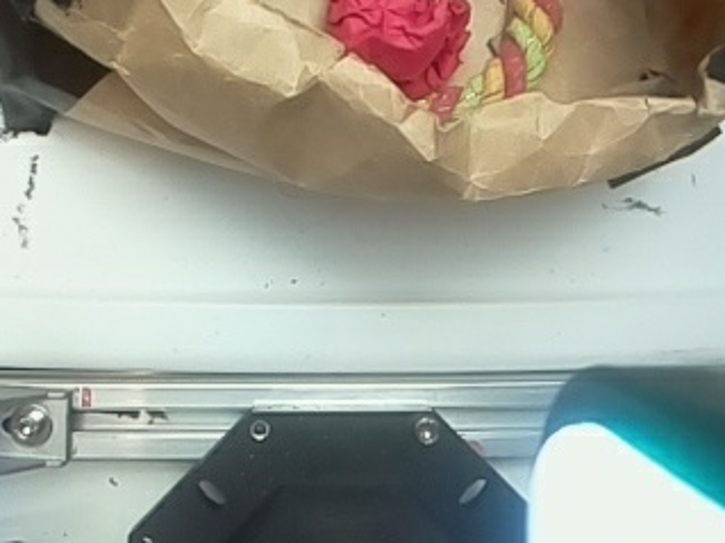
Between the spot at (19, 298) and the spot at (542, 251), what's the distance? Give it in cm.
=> My estimate is 20.3 centimetres.
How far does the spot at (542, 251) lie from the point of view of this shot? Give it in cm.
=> Approximately 30.3 centimetres.
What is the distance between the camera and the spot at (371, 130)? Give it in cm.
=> Depth: 18.2 centimetres.
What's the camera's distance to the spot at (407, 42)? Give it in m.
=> It's about 0.259 metres away.
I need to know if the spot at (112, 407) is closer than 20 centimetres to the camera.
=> no
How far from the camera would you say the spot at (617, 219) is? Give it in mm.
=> 307 millimetres, roughly.
